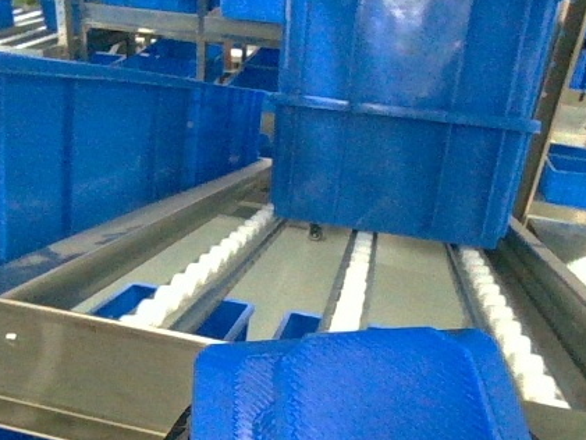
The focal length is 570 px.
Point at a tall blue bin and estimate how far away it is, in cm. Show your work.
Position in the image: (404, 134)
Edge pixels: (278, 94), (530, 113)
Span in pixels = sqrt((530 - 278)^2 + (113 - 94)^2) = 253 px
Actual span: about 32.4 cm
Distance = focal length * actual span / span in pixels = 570 * 32.4 / 253 = 73.0 cm
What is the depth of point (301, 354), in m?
0.07
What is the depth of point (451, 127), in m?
0.72
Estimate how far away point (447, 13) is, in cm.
68.4
